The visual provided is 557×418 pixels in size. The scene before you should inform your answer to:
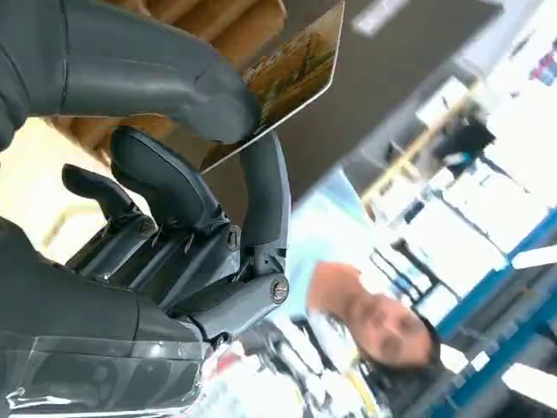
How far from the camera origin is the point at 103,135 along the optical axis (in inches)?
11.03

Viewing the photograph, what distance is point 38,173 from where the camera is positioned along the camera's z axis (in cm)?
39.8

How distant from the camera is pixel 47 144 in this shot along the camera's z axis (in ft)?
1.250

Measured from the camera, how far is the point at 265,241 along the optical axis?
0.417ft

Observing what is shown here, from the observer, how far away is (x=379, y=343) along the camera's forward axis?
82.6 centimetres

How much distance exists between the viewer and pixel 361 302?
879mm

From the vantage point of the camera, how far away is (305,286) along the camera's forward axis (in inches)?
36.97
